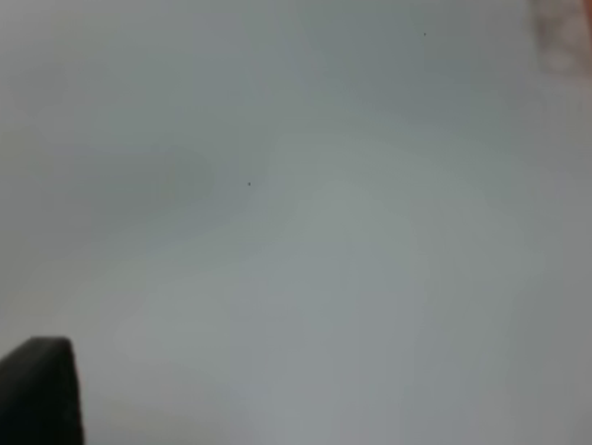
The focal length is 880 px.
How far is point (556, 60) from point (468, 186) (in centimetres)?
10.3

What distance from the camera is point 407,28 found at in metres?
0.466

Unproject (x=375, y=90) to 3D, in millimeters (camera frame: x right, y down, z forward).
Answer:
(40, -67, 441)

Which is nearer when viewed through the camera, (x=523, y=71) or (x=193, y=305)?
(x=193, y=305)

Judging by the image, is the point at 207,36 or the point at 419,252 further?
the point at 207,36

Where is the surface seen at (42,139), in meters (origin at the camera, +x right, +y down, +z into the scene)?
(-0.116, -0.038, 0.410)

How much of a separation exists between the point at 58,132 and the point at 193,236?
3.33 inches

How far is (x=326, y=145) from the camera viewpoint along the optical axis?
42.0 centimetres

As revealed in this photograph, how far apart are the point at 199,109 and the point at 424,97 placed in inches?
4.47

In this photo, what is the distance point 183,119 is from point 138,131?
22 millimetres

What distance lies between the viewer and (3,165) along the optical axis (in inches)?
15.79

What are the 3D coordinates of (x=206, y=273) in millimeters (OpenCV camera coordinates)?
(-38, 22, 378)

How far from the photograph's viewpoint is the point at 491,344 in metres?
0.369

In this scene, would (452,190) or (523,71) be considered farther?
(523,71)

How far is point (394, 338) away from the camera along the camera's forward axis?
1.206 feet

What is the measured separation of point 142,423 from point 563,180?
22.4 cm

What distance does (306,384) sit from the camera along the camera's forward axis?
35.4 centimetres

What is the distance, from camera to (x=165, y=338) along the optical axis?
361 mm

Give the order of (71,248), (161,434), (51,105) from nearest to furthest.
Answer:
(161,434) → (71,248) → (51,105)

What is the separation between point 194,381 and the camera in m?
0.352

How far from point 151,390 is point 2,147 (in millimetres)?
138

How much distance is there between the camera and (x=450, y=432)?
1.141ft

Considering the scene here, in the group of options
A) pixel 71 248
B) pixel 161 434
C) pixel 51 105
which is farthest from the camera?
pixel 51 105
